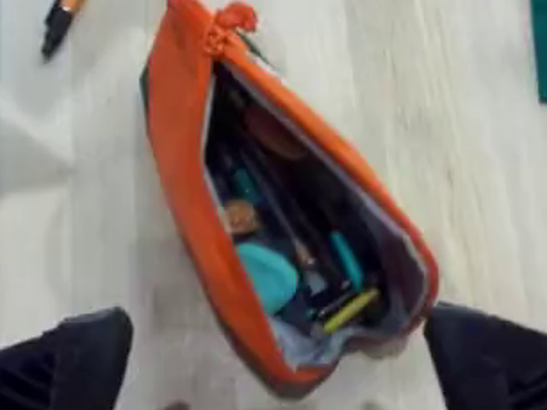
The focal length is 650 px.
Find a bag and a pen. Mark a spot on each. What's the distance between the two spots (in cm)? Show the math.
Bag: pixel (312, 259), depth ~ 37.1 cm
Pen: pixel (59, 9), depth ~ 41.5 cm
Difference in the image plane ~ 22.6 cm
Depth difference = 41.5 - 37.1 = 4.4 cm
Straight-line distance = sqrt(difference in the image plane**2 + depth difference**2) = sqrt(22.6**2 + 4.4**2) = 23.0 cm
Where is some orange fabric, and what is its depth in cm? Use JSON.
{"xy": [198, 38], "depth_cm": 32.1}
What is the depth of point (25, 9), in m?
0.425
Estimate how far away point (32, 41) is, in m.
0.420
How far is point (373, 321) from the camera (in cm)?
35.4
